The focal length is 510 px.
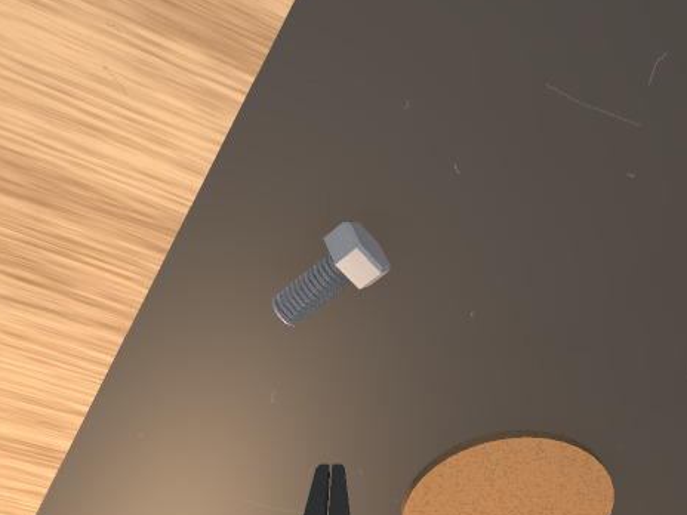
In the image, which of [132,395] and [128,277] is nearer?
[128,277]

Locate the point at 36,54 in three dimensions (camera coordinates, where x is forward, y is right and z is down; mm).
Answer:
(140, -81, -54)

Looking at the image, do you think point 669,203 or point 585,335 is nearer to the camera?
point 669,203

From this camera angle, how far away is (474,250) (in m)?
0.17

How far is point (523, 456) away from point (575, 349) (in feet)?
0.17

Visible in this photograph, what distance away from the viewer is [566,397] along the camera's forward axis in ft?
0.64

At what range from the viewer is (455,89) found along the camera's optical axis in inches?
5.62

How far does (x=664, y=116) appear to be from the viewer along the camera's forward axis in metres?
0.15

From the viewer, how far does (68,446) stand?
203 mm

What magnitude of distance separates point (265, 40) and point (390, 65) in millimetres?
34

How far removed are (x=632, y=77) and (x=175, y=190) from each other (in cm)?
13.6

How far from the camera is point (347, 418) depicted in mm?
197

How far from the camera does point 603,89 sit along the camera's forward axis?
0.14m

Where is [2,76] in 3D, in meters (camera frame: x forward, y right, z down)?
(0.142, -0.092, -0.049)

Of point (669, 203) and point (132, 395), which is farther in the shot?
point (132, 395)

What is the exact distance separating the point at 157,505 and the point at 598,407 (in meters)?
0.18

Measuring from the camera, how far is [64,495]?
8.45 inches
